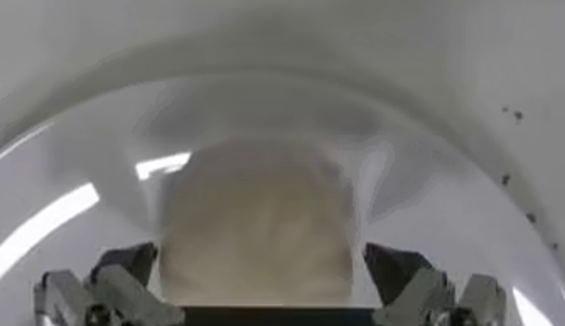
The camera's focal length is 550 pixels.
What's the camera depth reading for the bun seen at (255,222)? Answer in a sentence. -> The bun seen at (255,222) has a depth from the camera of 9.5 inches.
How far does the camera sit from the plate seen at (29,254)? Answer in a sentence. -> The camera sees the plate seen at (29,254) at a depth of 8.9 inches.
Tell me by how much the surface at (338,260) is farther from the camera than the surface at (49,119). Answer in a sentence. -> The surface at (338,260) is farther from the camera than the surface at (49,119) by 1.7 inches.
